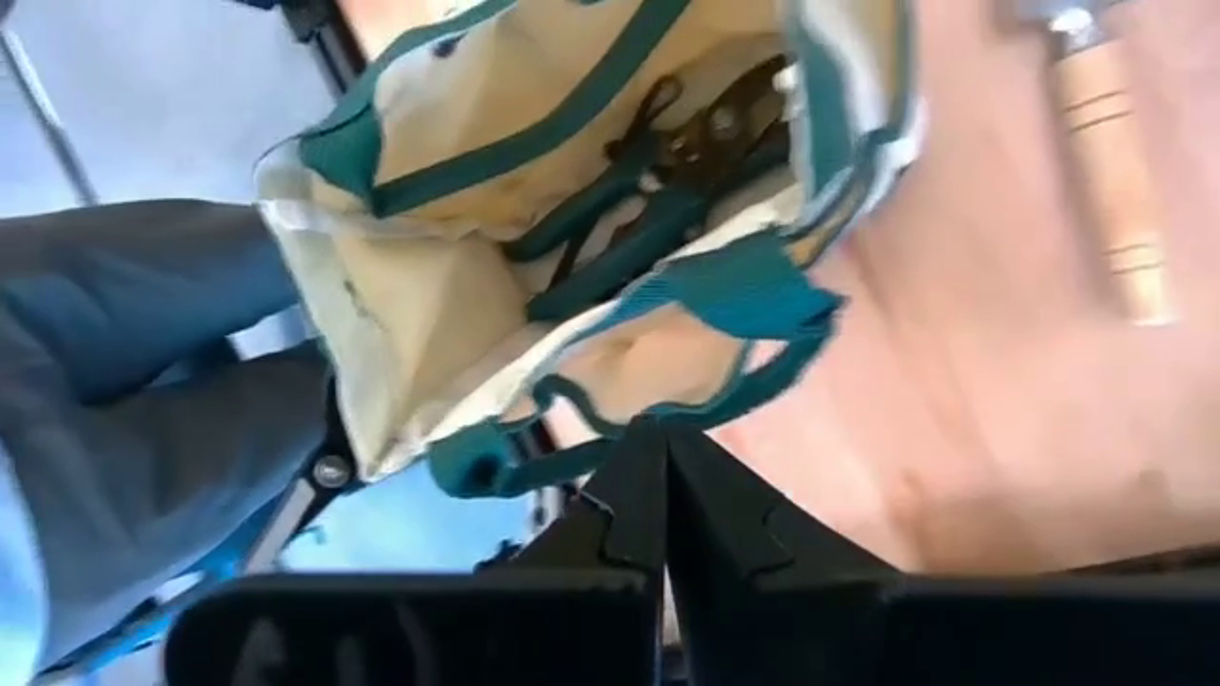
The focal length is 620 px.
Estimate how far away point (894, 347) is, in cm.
25.3
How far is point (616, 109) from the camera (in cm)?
25.9
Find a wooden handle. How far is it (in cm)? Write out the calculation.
Location: (1116, 180)
Edge pixels: (1084, 52), (1150, 322)
Apparent size = sqrt((1150 - 1084)**2 + (322 - 52)**2) = 278 px
Physical size ~ 9.3 cm
Distance = focal length * physical size / apparent size = 620 * 9.3 / 278 = 20.7 cm
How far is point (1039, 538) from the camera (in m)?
0.247
